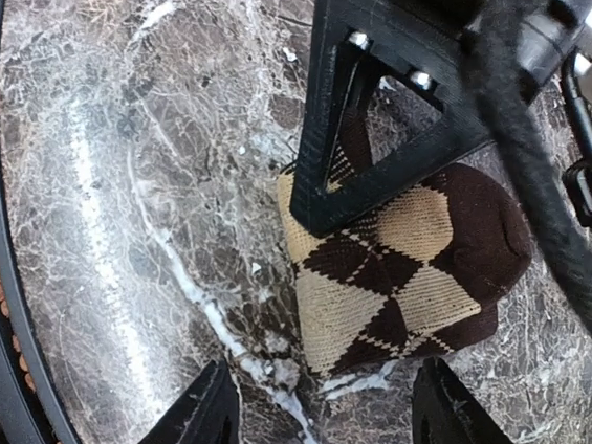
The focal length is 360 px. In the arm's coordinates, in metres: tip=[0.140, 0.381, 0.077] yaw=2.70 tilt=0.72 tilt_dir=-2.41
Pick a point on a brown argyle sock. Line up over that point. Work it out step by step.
Brown argyle sock: pixel (408, 282)
Where the gripper would land: (275, 333)
Error right in the image ≈ 0.054 m
Error up in the image ≈ 0.020 m
Image right, in the arm's axes = (cos(yaw), sin(yaw)) = (cos(2.70), sin(2.70)) = (-0.904, 0.427)
Image up, in the arm's axes = (-sin(yaw), cos(yaw)) = (-0.427, -0.904)
Move = error right × image right + error up × image up = 0.054 × (-0.904, 0.427) + 0.020 × (-0.427, -0.904) = (-0.057, 0.005) m
Target = tip + move = (0.140, 0.381) + (-0.057, 0.005) = (0.083, 0.386) m
Length of the move = √((-0.057)² + 0.005²) = 0.057 m
Already lined up (within 0.02 m)? 0.057 ≥ 0.02, so no
